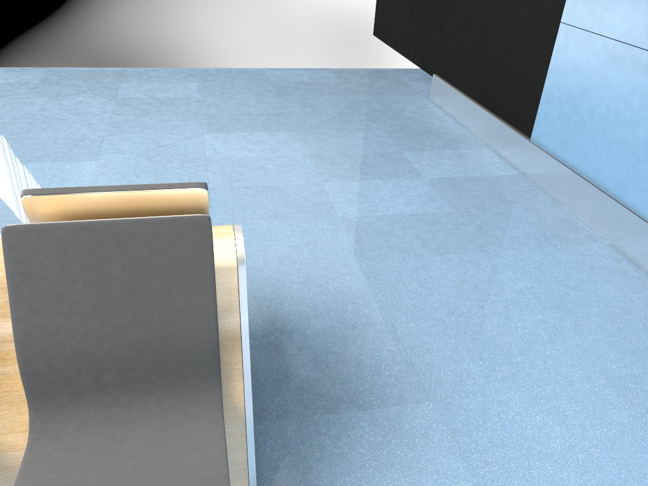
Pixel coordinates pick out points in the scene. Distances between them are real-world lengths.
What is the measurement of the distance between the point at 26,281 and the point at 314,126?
11.7 feet

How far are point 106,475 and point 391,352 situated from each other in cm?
130

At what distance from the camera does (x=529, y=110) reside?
4.60m

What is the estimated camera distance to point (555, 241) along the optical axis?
3254 millimetres

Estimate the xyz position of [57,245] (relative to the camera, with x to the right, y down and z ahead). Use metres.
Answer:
(-0.64, 0.01, 1.36)

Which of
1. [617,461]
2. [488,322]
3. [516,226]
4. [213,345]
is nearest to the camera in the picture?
[213,345]

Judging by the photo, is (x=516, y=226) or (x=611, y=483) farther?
(x=516, y=226)

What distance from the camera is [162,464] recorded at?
4.49 ft

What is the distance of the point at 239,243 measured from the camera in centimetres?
155

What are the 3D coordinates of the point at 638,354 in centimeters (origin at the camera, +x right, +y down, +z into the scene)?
(136, 48, 243)

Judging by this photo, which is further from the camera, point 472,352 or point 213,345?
point 472,352

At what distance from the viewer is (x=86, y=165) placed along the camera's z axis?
12.4 feet

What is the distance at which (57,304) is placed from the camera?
54.3 inches

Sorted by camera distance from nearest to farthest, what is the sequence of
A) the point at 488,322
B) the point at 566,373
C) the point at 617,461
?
the point at 617,461 < the point at 566,373 < the point at 488,322

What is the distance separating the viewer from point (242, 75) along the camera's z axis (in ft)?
19.6

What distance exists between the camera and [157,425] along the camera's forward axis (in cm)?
149

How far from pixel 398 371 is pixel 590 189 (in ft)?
6.34

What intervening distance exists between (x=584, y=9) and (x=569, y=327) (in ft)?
6.66

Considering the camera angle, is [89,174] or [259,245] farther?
[89,174]

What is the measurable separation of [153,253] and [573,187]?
2.96 m

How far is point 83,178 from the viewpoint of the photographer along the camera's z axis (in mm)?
3612

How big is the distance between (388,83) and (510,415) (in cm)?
458

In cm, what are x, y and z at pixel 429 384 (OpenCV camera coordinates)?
(42, 56, 221)
